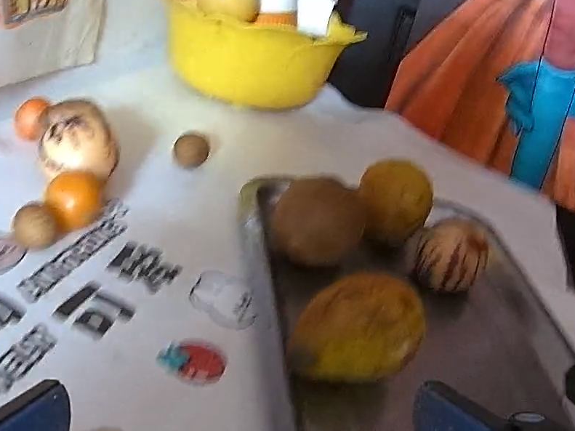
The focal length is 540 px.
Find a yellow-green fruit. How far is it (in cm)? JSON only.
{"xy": [359, 329], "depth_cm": 23.0}
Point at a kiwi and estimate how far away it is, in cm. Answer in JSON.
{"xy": [318, 218], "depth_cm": 31.4}
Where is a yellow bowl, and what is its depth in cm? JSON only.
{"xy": [242, 64], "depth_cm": 47.7}
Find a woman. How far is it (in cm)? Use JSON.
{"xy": [549, 86], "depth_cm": 73.3}
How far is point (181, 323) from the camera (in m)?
0.267
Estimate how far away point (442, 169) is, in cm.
53.7
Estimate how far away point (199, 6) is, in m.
0.445
